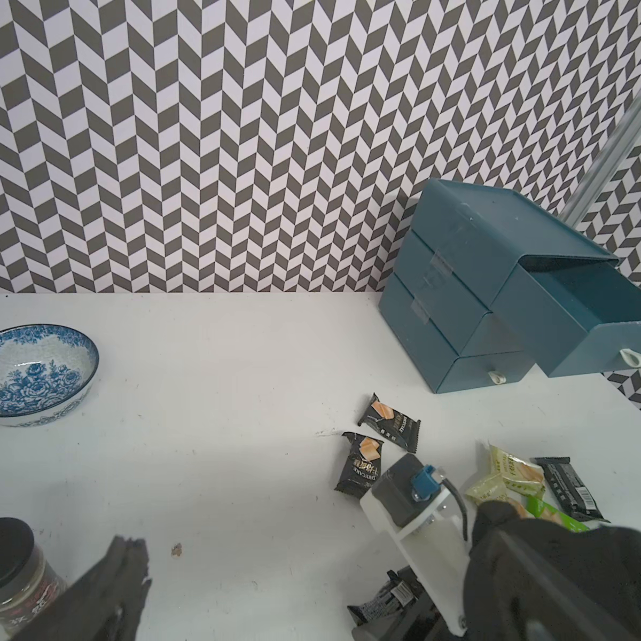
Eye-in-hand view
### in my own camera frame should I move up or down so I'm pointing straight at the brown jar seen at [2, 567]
Down

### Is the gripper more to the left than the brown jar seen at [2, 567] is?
No

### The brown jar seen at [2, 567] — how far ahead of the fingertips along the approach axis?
About 7.2cm

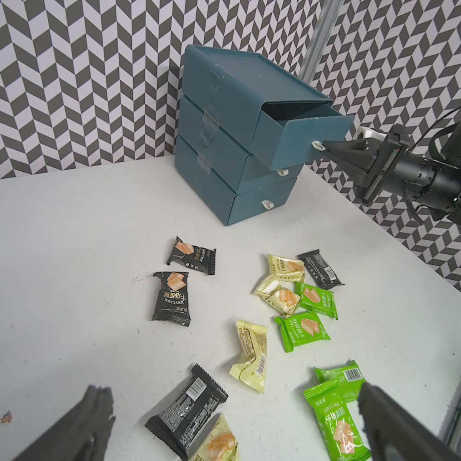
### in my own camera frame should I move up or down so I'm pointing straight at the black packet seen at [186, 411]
Down

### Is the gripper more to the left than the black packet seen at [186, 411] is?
No

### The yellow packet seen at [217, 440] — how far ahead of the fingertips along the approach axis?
About 10.1cm

